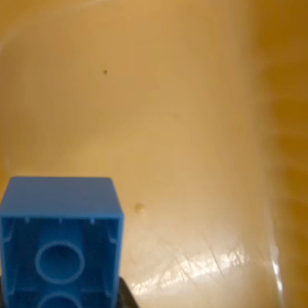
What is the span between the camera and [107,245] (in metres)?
0.075

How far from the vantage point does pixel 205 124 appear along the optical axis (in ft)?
0.519

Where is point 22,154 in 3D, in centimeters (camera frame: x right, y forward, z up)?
(-7.2, 14.4, -0.1)

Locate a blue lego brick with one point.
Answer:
(60, 221)

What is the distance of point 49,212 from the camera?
6.5 cm

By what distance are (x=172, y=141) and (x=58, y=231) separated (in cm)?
9.7

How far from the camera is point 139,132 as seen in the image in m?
0.154

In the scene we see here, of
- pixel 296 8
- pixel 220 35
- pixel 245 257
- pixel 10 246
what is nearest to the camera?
pixel 10 246

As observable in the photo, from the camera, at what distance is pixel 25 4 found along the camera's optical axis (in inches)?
4.59

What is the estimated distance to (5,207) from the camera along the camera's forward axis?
0.063 meters

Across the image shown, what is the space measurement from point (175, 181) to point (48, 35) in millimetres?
98

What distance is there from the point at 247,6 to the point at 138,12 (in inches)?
1.89

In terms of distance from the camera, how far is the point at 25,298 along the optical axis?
0.074m

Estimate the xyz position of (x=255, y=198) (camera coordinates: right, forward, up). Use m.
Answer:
(0.048, 0.170, -0.020)

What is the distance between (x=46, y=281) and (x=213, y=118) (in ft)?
0.371

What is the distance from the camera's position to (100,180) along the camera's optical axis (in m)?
0.084

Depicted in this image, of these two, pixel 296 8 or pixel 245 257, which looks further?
pixel 245 257

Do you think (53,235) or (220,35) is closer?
(53,235)
